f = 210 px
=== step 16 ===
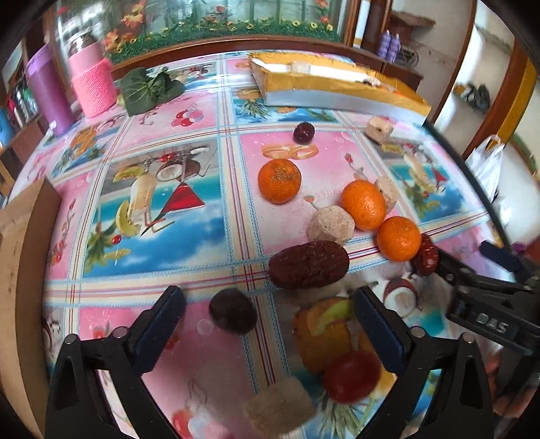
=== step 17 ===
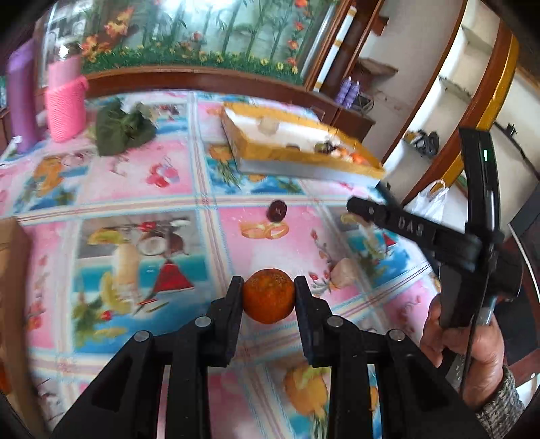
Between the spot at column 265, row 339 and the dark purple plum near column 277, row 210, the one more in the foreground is the spot at column 265, row 339.
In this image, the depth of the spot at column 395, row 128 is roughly 119.3 cm.
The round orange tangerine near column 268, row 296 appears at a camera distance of 10.4 cm.
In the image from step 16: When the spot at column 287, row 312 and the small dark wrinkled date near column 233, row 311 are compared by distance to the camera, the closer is the small dark wrinkled date near column 233, row 311.
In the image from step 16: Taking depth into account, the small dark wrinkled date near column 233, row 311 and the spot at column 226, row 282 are 3.1 cm apart.
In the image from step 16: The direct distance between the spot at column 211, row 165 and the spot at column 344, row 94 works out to 19.3 cm.
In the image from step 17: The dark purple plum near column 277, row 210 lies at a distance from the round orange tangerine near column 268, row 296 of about 12.4 cm.
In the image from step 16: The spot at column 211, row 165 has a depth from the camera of 17.0 cm.
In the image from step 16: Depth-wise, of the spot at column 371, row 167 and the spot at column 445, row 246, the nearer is the spot at column 445, row 246.
